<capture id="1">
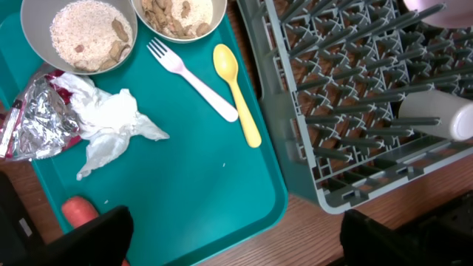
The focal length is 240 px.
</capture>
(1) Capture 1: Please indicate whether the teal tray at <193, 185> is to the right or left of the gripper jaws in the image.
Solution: left
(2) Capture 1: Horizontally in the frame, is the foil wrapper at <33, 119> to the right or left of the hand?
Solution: left
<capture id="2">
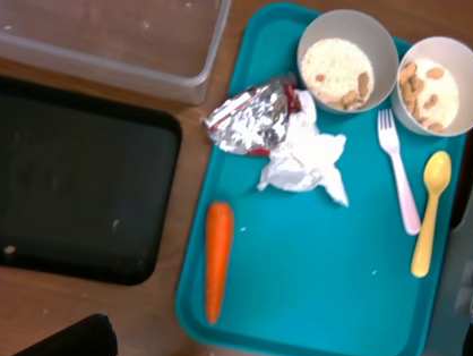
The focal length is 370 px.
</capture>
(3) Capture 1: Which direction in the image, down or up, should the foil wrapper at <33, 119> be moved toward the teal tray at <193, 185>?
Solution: down
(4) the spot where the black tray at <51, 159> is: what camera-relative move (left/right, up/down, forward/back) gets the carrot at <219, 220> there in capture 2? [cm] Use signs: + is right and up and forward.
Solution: (-18.6, 6.7, 0.1)
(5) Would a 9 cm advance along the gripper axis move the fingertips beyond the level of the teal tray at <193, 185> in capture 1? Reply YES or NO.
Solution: NO
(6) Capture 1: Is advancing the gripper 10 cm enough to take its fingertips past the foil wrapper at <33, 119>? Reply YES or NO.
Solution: NO
